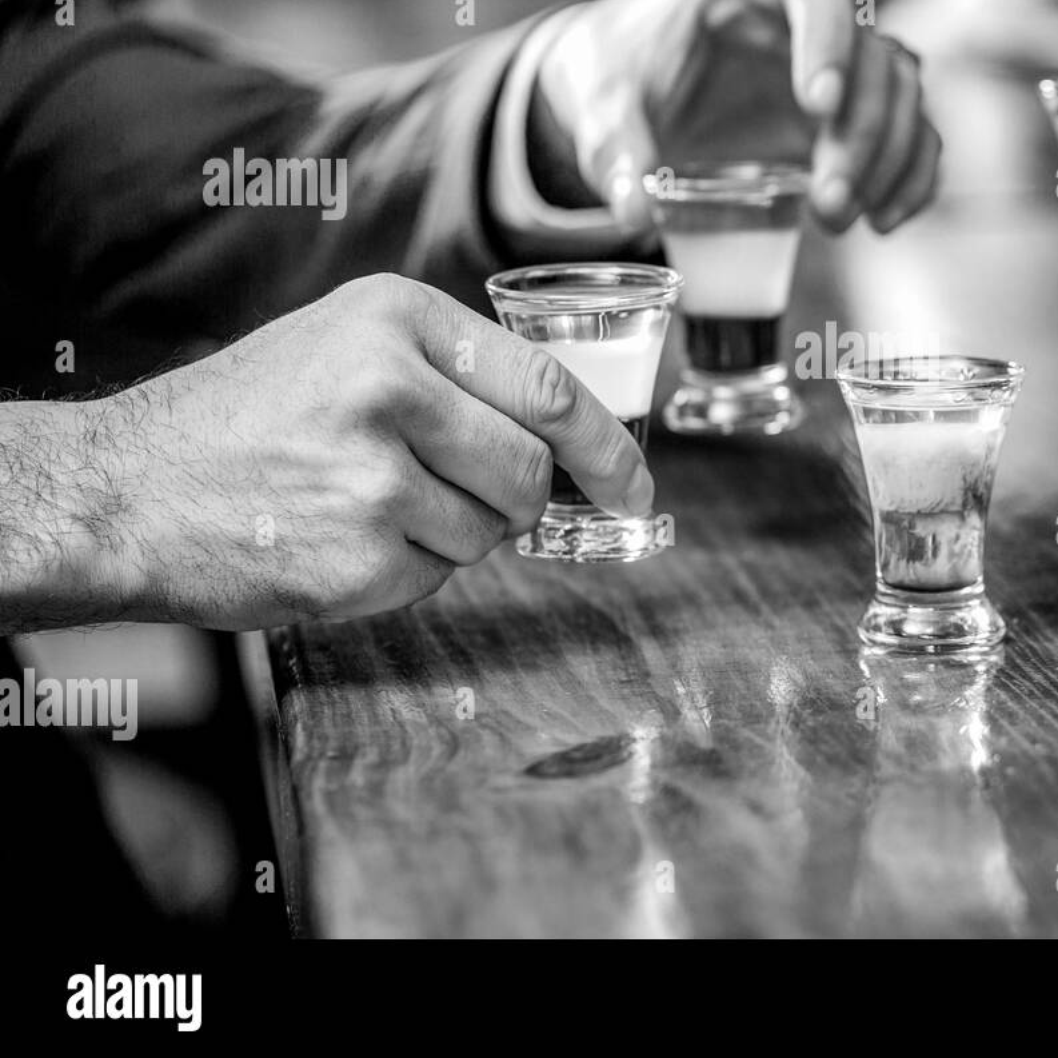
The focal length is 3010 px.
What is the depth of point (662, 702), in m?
0.699
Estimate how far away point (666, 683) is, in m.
0.711
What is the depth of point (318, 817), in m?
0.635
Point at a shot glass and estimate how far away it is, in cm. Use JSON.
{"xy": [931, 494], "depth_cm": 71.9}
